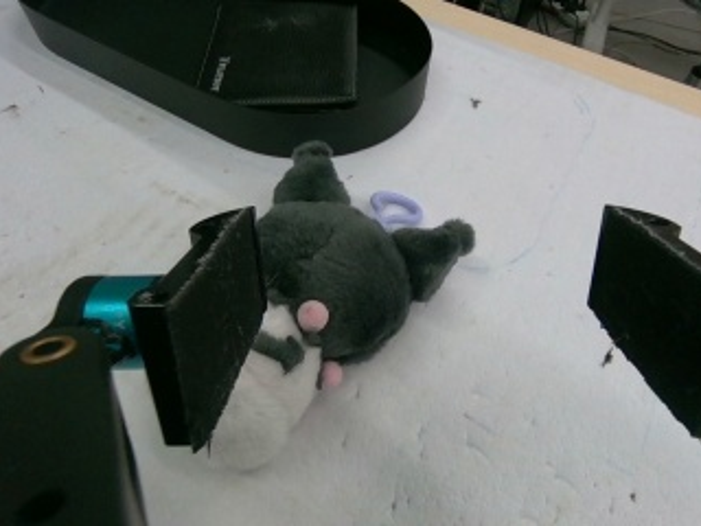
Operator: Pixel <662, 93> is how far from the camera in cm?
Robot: Around 34.4 cm
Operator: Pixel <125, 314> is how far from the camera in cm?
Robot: Around 8.3 cm
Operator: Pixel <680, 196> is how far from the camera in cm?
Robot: Around 25.3 cm
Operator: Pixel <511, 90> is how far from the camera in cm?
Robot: Around 31.1 cm
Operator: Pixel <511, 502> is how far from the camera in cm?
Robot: Around 16.3 cm
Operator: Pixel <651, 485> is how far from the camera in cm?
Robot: Around 16.6 cm
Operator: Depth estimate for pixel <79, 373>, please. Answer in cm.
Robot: Around 6.5 cm
